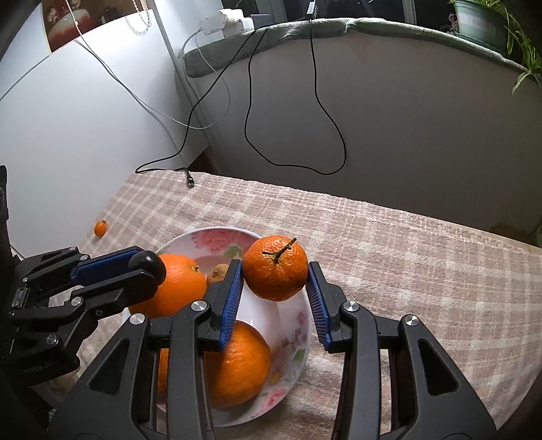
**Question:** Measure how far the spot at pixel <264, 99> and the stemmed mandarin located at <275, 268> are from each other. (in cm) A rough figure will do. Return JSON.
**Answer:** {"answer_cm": 45}

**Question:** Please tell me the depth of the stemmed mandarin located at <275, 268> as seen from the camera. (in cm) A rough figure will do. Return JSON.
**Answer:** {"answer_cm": 10}

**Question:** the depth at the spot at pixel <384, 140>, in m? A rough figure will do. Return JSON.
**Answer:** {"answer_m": 0.39}

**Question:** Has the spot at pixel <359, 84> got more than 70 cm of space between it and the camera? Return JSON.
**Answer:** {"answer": false}

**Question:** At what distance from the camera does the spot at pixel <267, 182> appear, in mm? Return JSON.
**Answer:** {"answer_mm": 672}

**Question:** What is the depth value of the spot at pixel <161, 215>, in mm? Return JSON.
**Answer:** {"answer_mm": 280}

